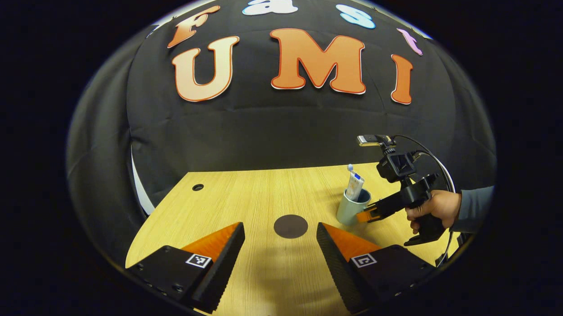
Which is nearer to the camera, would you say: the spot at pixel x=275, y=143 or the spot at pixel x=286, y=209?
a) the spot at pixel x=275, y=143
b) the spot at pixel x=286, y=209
b
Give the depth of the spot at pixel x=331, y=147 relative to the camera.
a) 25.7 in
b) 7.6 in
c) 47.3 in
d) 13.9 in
a
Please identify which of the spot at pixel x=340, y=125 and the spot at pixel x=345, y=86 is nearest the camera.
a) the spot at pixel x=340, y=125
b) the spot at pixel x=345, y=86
b
